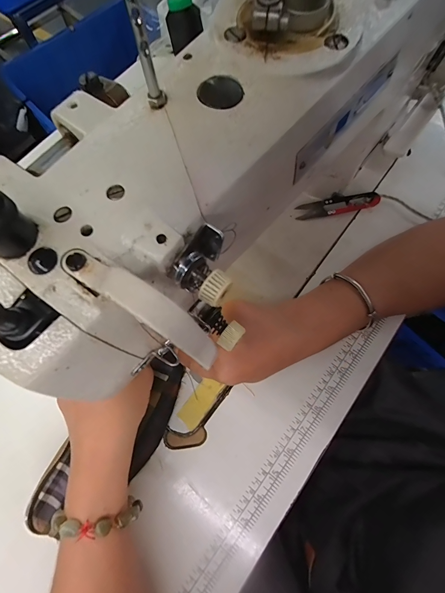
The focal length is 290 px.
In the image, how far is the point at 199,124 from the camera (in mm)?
129

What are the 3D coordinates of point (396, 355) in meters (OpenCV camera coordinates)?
(0.487, 0.165, 0.798)

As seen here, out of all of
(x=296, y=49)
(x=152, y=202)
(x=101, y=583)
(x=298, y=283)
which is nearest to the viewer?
(x=152, y=202)

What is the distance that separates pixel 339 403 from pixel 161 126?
297 mm

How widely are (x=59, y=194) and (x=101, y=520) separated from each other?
218mm

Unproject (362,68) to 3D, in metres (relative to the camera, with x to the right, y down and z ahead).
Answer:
(0.079, -0.129, 0.161)

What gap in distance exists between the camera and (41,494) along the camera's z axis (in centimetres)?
25.5

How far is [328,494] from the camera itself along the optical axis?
38.4cm

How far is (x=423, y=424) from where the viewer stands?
1.404 ft

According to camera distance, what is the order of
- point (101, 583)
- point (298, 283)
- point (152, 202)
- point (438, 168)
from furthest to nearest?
1. point (438, 168)
2. point (298, 283)
3. point (101, 583)
4. point (152, 202)

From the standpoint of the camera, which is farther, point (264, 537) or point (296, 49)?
point (264, 537)

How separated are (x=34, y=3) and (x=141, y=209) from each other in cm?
134.1

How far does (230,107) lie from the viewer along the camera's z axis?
0.133m

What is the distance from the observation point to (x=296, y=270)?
350mm

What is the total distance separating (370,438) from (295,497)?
23.7 cm

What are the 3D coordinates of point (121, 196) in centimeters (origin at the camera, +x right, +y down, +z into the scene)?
(-4.2, -4.2, 12.0)

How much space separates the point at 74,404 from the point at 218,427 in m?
0.146

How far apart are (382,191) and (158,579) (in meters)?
0.483

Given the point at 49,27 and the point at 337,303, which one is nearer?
the point at 337,303

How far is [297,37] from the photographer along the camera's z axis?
144mm

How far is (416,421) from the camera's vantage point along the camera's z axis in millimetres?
430

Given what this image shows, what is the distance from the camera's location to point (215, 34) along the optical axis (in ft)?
0.481

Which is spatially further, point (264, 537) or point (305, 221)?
point (305, 221)
